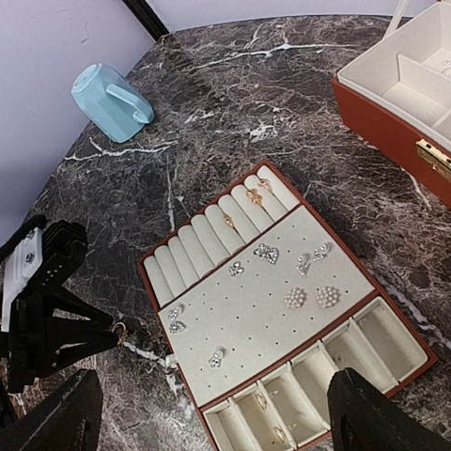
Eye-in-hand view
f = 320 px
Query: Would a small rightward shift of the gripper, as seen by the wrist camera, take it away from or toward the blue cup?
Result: away from
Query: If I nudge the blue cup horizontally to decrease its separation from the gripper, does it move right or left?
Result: right
